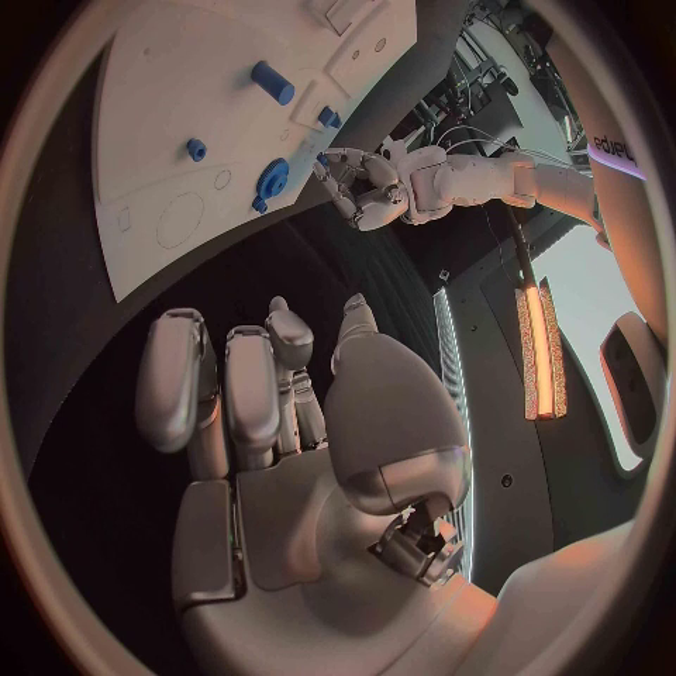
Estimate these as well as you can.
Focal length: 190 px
Straight-line distance, the spot at pixel 428,327 to the spot at pixel 358,144? (Unit: centimetres) Answer: 213
Looking at this photo, what's the depth of the spot at pixel 444,369? (Unit: centimetres) Answer: 212
Which object, the spot at pixel 358,144 or the spot at pixel 428,254, has more distance to the camera? Answer: spot at pixel 428,254
